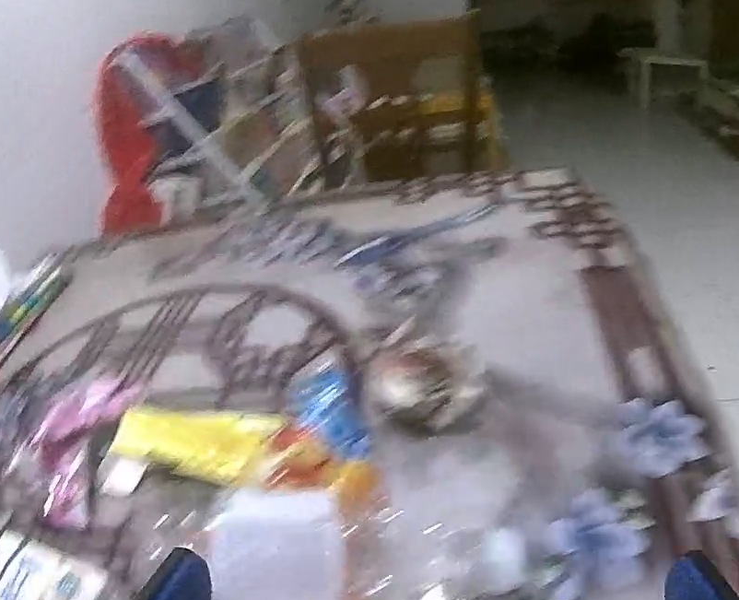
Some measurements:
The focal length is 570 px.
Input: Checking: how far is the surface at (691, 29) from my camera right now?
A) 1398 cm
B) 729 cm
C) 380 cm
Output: C
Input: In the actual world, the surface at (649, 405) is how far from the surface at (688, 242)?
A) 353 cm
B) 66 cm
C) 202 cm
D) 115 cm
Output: C
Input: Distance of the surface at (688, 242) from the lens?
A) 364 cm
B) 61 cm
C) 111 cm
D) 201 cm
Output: D
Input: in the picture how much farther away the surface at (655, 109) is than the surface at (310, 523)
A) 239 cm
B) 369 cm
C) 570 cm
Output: B
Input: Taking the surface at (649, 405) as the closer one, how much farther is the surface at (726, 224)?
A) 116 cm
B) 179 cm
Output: B
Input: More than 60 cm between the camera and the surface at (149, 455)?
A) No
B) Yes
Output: A
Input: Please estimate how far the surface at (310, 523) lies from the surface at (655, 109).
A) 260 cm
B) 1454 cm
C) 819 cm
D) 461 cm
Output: D
